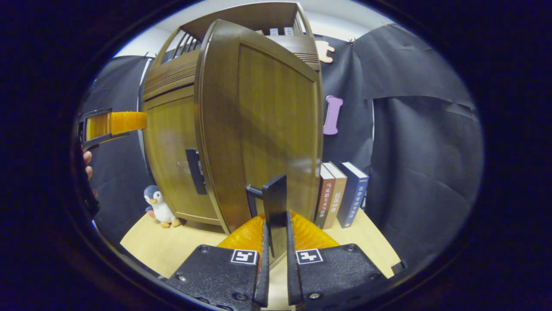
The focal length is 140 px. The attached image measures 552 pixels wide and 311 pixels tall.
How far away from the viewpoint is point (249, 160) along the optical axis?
0.149 m

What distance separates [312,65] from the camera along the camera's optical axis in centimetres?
24.5

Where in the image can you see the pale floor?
(172, 246)

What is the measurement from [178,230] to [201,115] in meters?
0.656

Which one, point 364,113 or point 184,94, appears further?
point 364,113

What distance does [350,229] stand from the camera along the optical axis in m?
0.435

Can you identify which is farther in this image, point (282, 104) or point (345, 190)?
point (345, 190)

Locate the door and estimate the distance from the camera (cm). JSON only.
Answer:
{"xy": [267, 116], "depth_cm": 15.9}

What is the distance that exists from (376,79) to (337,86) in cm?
30.0

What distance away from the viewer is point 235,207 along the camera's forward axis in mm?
139

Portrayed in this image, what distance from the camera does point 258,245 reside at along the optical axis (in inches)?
3.13

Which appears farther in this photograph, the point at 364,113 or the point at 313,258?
the point at 364,113

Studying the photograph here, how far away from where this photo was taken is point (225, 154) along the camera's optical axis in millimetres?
123

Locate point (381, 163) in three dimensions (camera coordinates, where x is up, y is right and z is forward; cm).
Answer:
(-3.2, 68.3, 72.0)

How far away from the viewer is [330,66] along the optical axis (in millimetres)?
731

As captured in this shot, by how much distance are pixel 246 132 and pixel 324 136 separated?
2.857 feet

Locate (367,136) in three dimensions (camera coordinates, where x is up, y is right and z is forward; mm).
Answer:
(192, 683, 873)

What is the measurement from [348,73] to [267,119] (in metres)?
1.037

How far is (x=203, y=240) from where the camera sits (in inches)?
15.73

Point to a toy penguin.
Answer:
[158,212]
